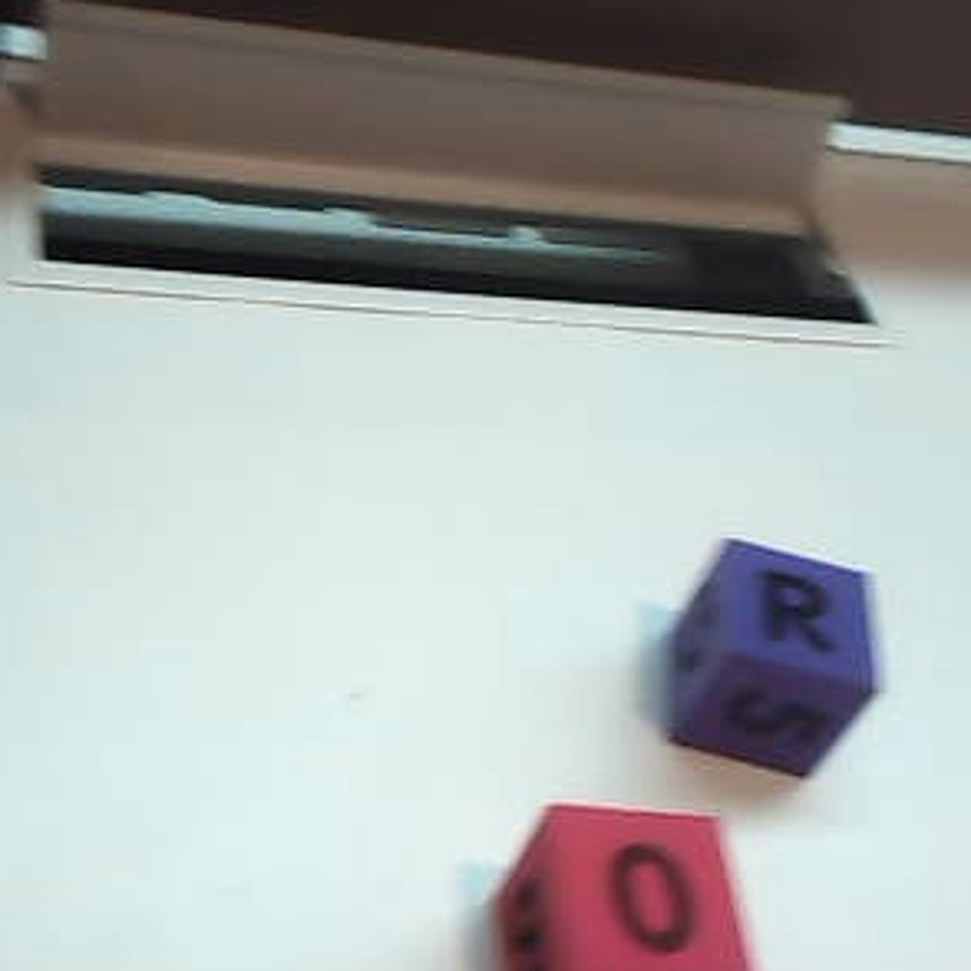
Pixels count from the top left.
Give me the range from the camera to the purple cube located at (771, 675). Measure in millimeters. roughly 461 mm
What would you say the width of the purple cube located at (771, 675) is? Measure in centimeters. roughly 7 cm
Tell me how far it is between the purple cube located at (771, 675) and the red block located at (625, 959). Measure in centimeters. roughly 12 cm
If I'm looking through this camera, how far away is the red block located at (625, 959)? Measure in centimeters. roughly 37 cm
